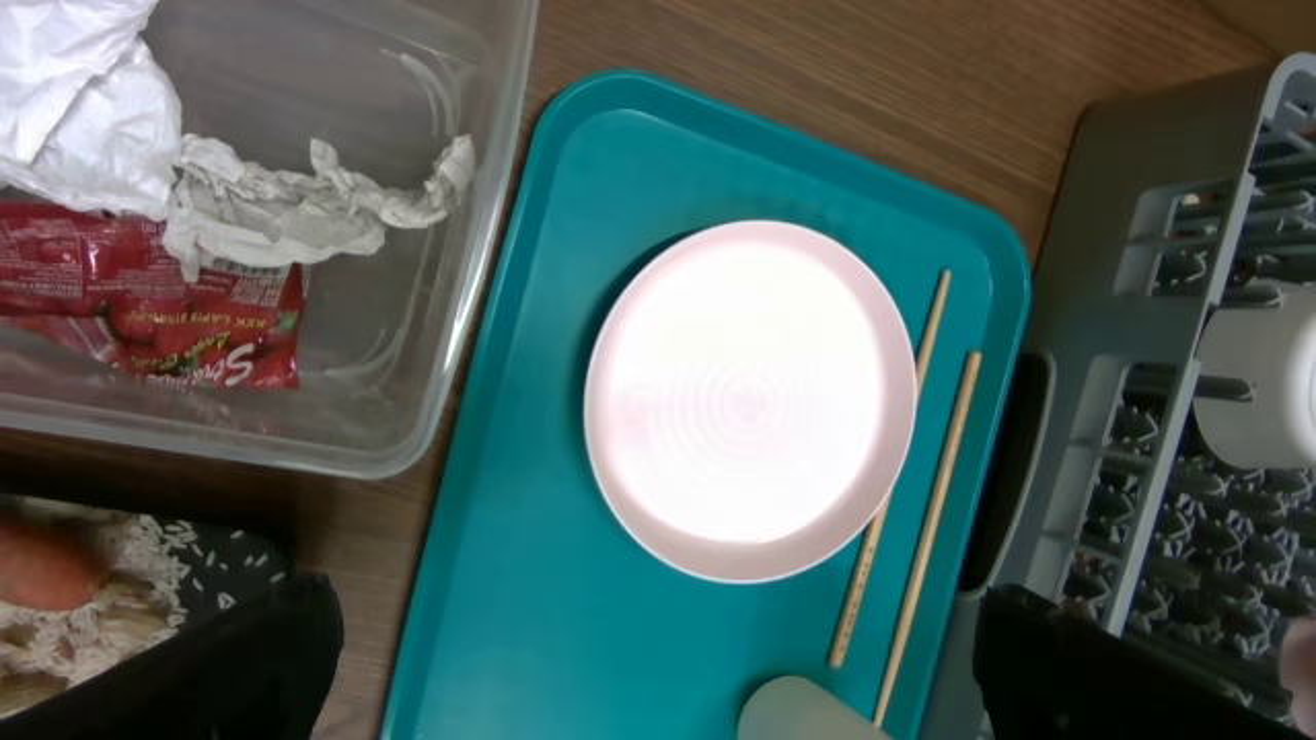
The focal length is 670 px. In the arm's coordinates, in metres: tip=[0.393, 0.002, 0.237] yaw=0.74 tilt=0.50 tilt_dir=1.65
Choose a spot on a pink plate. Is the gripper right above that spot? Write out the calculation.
Pink plate: pixel (751, 389)
Spot straight below the gripper: (500, 409)
Error right in the image ≈ 0.130 m
Error up in the image ≈ 0.007 m
Image right, in the arm's axes = (cos(yaw), sin(yaw)) = (cos(0.74), sin(0.74)) = (0.738, 0.674)
Image up, in the arm's axes = (-sin(yaw), cos(yaw)) = (-0.674, 0.738)
Move = error right · image right + error up · image up = 0.130 · (0.738, 0.674) + 0.007 · (-0.674, 0.738) = (0.091, 0.093) m
Target = tip + move = (0.393, 0.002) + (0.091, 0.093) = (0.484, 0.095) m
Length of the move = √(0.091² + 0.093²) = 0.130 m
Lined up (within 0.02 m)? 0.130 ≥ 0.02, so no
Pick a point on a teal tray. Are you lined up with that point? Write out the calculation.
Teal tray: pixel (572, 644)
Spot straight below the gripper: (500, 409)
Error right in the image ≈ 0.035 m
Error up in the image ≈ -0.123 m
Image right, in the arm's axes = (cos(yaw), sin(yaw)) = (cos(0.74), sin(0.74)) = (0.738, 0.674)
Image up, in the arm's axes = (-sin(yaw), cos(yaw)) = (-0.674, 0.738)
Move = error right · image right + error up · image up = 0.035 · (0.738, 0.674) + (-0.123) · (-0.674, 0.738) = (0.109, -0.067) m
Target = tip + move = (0.393, 0.002) + (0.109, -0.067) = (0.502, -0.065) m
Length of the move = √(0.109² + (-0.067)²) = 0.128 m
Lined up (within 0.02 m)? 0.128 ≥ 0.02, so no
